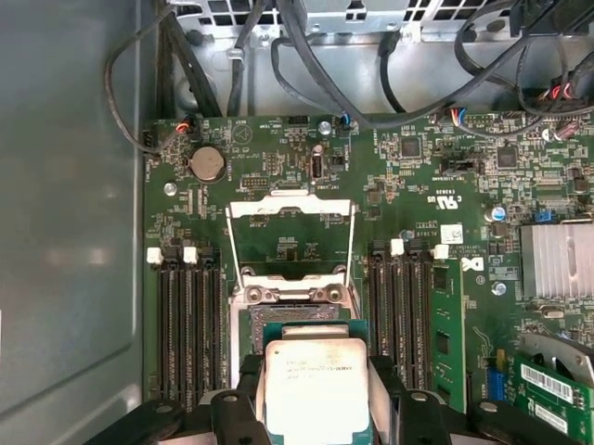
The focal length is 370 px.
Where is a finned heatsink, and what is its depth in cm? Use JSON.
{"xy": [557, 260], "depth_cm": 20.5}
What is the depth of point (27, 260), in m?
0.131
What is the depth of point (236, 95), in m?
0.241
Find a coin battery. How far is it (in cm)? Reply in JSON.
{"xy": [206, 164], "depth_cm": 21.8}
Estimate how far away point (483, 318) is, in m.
0.215
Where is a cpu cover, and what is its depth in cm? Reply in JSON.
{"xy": [290, 207], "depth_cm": 22.1}
